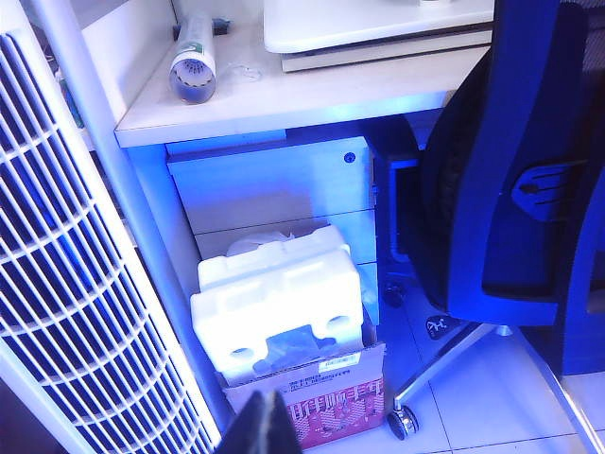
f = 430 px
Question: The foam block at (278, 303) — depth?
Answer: about 0.657m

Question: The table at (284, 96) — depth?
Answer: about 0.630m

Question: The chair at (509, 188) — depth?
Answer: about 0.558m

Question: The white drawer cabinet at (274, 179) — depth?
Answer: about 0.799m

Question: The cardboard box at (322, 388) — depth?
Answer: about 0.836m

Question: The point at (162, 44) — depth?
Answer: about 0.868m

